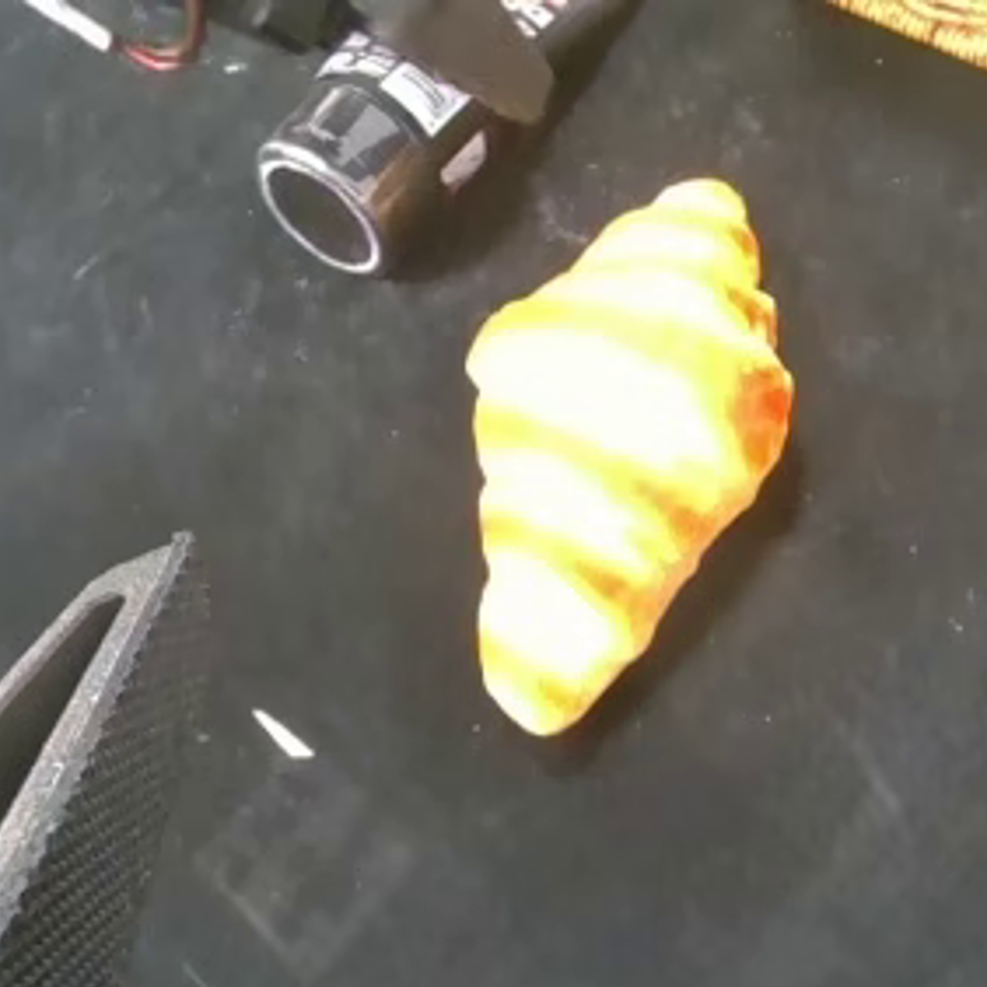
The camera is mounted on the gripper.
Width-wise, the croissant comes in at seventy-seven millimetres.
Based on the photo, the length of the croissant is estimated at one hundred seventeen millimetres.
Looking through the camera, the croissant is about two hundred seventy-one millimetres away.
